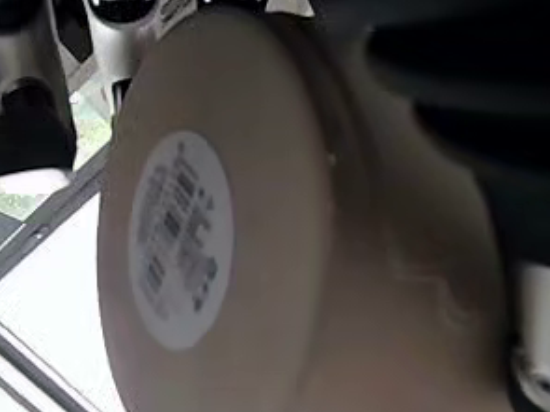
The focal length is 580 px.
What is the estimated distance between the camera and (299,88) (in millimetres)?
80

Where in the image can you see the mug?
(332, 278)

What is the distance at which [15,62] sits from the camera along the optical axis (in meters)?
0.123

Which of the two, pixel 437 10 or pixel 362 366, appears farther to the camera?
pixel 362 366

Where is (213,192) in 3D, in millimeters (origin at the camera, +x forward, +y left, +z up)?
(91, 10, 2)

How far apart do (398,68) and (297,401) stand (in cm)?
4.6

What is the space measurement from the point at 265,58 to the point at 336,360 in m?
0.044

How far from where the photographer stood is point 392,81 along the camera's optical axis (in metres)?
0.068

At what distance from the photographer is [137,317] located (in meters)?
0.103

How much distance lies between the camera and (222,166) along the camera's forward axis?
0.295 ft

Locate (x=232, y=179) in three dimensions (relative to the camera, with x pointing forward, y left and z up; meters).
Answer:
(0.089, 0.007, 0.004)

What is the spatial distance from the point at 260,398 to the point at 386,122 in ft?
0.138

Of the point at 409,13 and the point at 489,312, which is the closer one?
the point at 409,13

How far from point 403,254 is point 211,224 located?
0.029 meters

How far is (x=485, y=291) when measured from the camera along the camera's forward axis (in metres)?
0.087

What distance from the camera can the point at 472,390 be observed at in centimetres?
9.5

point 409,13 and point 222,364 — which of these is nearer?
point 409,13

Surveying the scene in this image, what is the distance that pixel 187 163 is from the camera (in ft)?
0.314
